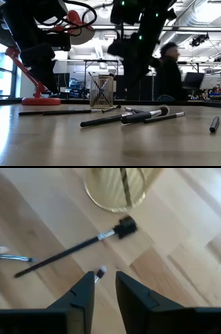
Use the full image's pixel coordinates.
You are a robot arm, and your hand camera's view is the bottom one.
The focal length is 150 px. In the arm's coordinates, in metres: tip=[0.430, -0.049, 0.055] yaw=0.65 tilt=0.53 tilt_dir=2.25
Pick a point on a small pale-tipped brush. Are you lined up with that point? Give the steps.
Small pale-tipped brush: pixel (100, 272)
Spot straight below the gripper: (103, 276)
Gap right in the picture ≈ -0.004 m
Gap up in the picture ≈ 0.004 m
Picture right, in the arm's axes = (cos(yaw), sin(yaw)) = (cos(0.65), sin(0.65)) = (0.796, 0.605)
Picture up, in the arm's axes = (-sin(yaw), cos(yaw)) = (-0.605, 0.796)
Move = gap right · picture right + gap up · picture up = -0.004 · (0.796, 0.605) + 0.004 · (-0.605, 0.796) = (-0.006, 0.001) m
Goal = tip + move = (0.430, -0.049) + (-0.006, 0.001) = (0.424, -0.048) m
Distance to move = √((-0.006)² + 0.001²) = 0.006 m
Lined up (within 0.02 m)? 0.006 < 0.02, so yes
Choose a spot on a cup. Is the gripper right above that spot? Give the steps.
Cup: pixel (120, 188)
Spot straight below the gripper: (103, 276)
Gap right in the picture ≈ 0.020 m
Gap up in the picture ≈ 0.102 m
Picture right, in the arm's axes = (cos(yaw), sin(yaw)) = (cos(0.65), sin(0.65)) = (0.796, 0.605)
Picture up, in the arm's axes = (-sin(yaw), cos(yaw)) = (-0.605, 0.796)
Move = gap right · picture right + gap up · picture up = 0.020 · (0.796, 0.605) + 0.102 · (-0.605, 0.796) = (-0.046, 0.093) m
Goal = tip + move = (0.430, -0.049) + (-0.046, 0.093) = (0.384, 0.044) m
Distance to move = √((-0.046)² + 0.093²) = 0.104 m
Lined up (within 0.02 m)? 0.104 ≥ 0.02, so no
